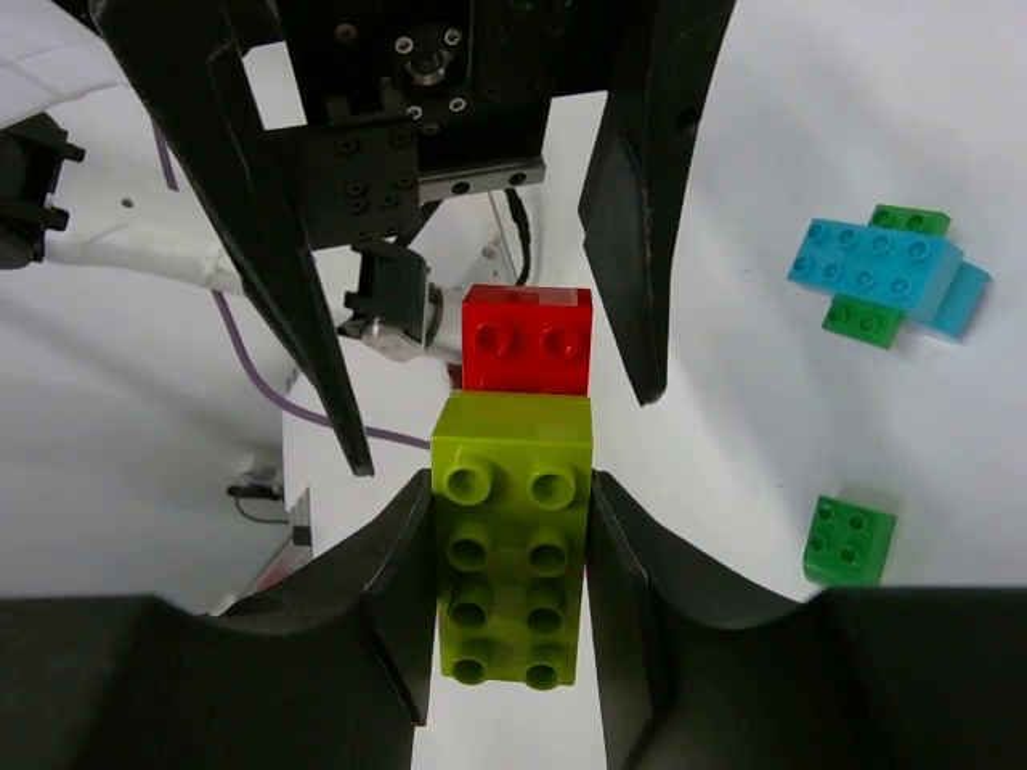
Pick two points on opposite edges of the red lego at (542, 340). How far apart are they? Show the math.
True span ≈ 3.0 cm
Endpoints: (461, 337), (589, 343)
Apparent span = √((589 - 461)² + (343 - 337)²) = 128 px
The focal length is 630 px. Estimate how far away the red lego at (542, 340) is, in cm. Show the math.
Distance from the camera = focal length · true span / apparent span = 630 · 3.0 / 128 = 14.8 cm
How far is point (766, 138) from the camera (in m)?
0.41
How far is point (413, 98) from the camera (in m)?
0.17
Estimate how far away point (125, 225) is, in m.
0.41
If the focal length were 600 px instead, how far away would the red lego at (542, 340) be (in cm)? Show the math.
Distance from the camera = focal length · true span / apparent span = 600 · 3.0 / 128 = 14.1 cm
